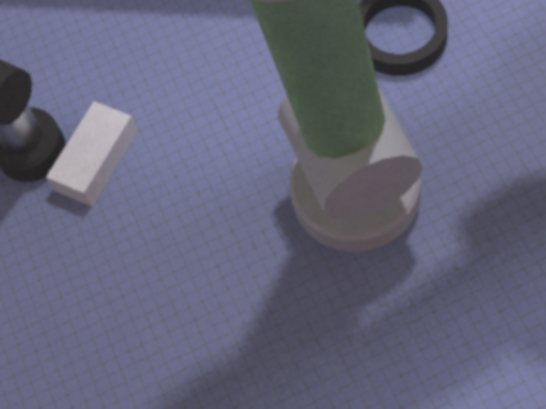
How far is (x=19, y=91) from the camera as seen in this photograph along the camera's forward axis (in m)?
1.058

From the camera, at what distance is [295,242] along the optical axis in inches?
43.28

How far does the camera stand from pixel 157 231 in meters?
1.124

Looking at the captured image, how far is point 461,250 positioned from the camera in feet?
3.521

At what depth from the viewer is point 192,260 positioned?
1.105m

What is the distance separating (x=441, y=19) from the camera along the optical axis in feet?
3.805
